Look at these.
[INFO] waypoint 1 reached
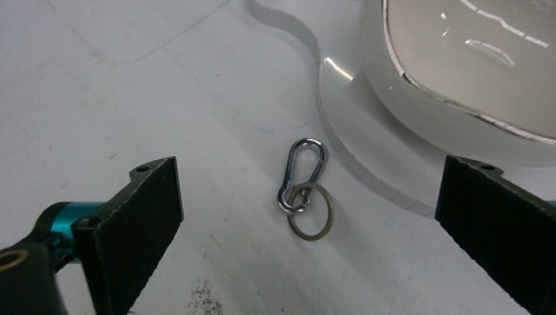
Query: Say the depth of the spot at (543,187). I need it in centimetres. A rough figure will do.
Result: Roughly 15 cm.
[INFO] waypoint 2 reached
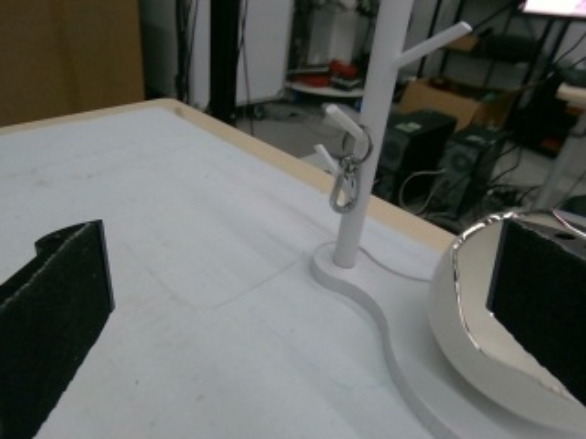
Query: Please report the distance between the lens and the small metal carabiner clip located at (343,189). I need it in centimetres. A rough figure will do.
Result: Roughly 33 cm.
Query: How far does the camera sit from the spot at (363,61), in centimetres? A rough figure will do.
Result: Roughly 303 cm.
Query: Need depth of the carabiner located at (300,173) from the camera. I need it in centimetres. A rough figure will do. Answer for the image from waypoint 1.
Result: Roughly 17 cm.
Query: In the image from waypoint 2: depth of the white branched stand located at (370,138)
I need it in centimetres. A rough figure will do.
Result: Roughly 30 cm.
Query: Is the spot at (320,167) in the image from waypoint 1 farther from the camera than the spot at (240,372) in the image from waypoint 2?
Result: No.
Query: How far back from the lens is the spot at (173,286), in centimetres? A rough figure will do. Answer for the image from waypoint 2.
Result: Roughly 33 cm.
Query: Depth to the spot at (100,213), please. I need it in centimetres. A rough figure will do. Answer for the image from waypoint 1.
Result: Roughly 6 cm.
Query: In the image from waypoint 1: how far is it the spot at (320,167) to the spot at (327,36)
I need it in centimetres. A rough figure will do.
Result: Roughly 9 cm.
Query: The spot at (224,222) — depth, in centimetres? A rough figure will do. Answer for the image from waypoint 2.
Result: Roughly 42 cm.
